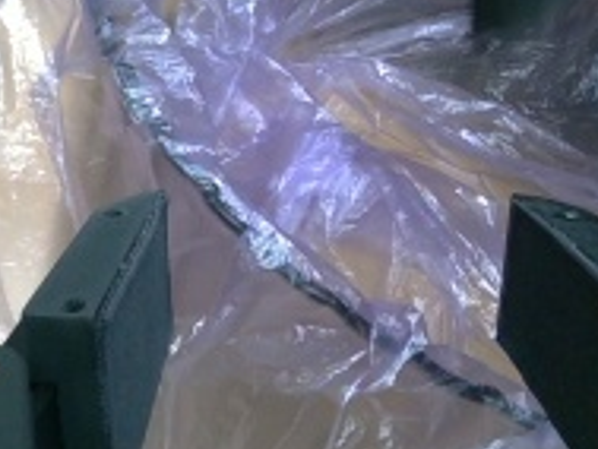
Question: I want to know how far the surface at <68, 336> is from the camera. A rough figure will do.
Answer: 0.06 meters

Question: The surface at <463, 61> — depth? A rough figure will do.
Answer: 0.25 meters

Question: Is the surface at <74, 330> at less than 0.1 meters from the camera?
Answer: yes

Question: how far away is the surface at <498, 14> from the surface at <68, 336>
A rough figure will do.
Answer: 0.09 meters

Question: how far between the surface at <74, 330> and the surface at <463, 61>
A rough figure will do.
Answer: 0.22 meters

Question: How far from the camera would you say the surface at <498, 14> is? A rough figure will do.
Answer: 0.12 meters

